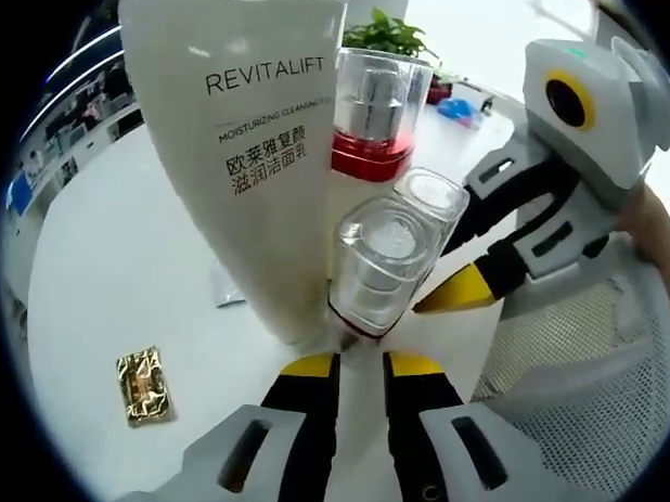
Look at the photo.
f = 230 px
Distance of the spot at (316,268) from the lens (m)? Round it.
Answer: Approximately 0.09 meters.
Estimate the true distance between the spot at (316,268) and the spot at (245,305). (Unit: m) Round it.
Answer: Approximately 0.11 meters.
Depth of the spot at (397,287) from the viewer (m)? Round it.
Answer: Approximately 0.07 meters.
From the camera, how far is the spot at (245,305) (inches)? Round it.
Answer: Approximately 7 inches.
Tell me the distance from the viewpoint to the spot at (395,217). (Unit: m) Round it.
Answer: Approximately 0.08 meters.
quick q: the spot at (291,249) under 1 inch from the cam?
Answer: No.
